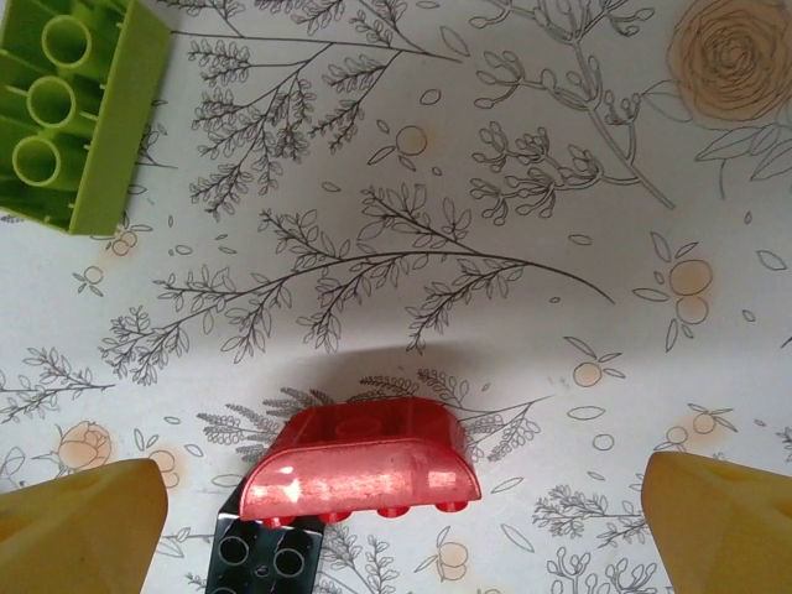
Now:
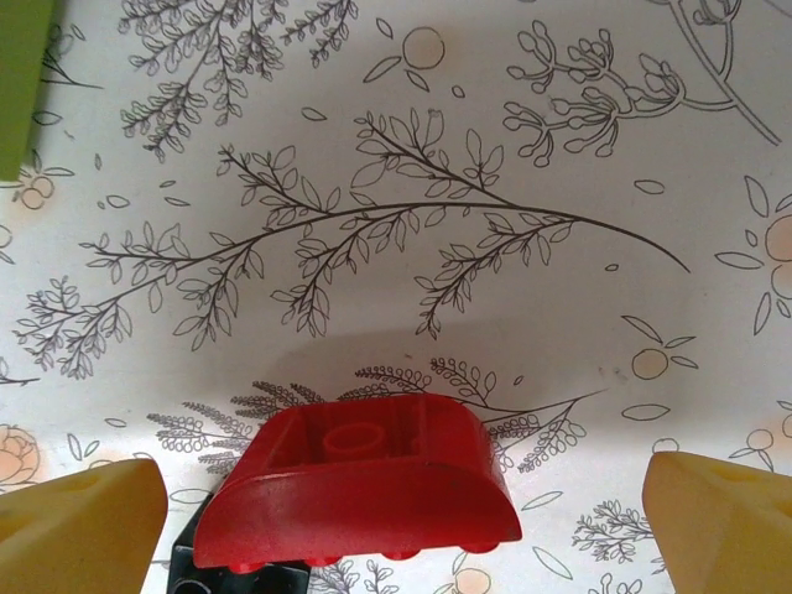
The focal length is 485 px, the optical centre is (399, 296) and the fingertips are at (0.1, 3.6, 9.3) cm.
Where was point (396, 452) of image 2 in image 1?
[389, 434]
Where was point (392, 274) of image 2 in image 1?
[389, 304]
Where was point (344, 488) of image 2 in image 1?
[351, 458]
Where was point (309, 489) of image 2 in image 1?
[325, 459]
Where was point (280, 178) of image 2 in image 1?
[305, 233]
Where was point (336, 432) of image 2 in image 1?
[344, 424]
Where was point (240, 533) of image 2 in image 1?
[274, 494]
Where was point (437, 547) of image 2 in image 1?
[420, 505]
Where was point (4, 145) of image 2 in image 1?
[104, 209]
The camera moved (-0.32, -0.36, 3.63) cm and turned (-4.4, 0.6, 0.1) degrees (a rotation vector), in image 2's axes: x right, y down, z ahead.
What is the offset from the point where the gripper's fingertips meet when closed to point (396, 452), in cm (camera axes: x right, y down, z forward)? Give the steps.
Match in image 1: (389, 434)
Lens distortion: small
Without the rotation = (389, 434) rotated by (4.4, -0.6, -0.1) degrees = (384, 395)
Disparity in y = 395 − 452 = -57 px
Pixels from centre = 395 − 296 = 99 px
Depth = (focal length × move down − pixels from centre × move ahead) ÷ disparity = (485 × (-0.36) − 99 × 3.63) ÷ (-57) = (-174.6 − 359.37) ÷ (-57) = -533.97 ÷ (-57) = 9.4 cm
Right of the camera = (x − centre x) × depth ÷ focal length = (396 − 399) × 9.4 ÷ 485 = -0.1 cm
Down from the camera = (y − centre y) × depth ÷ focal length = (452 − 296) × 9.4 ÷ 485 = 3.0 cm
Offset = (right, down, depth) − fingertips = (-0.1, 3.0, 9.4) − (0.1, 3.6, 9.3) = (-0.2, -0.6, 0.1) cm
Between the fingers? yes
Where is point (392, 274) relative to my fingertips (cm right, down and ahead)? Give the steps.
Match in image 1: (389, 304)
Lens distortion: small
Without the rotation = (389, 304) rotated by (4.4, -0.6, -0.1) degrees = (384, 267)
Disparity in x = 384 − 392 = -8 px, too small to triangulate
Depth by eye ≈ 11.3 cm
Right of the camera = (x − centre x) × depth ÷ focal length = (392 − 399) × 11.3 ÷ 485 = -0.2 cm
Down from the camera = (y − centre y) × depth ÷ focal length = (274 − 296) × 11.3 ÷ 485 = -0.5 cm
Offset = (right, down, depth) − fingertips = (-0.2, -0.5, 11.3) − (0.1, 3.6, 9.3) = (-0.3, -4.1, 2.0) cm
Between the fingers? no
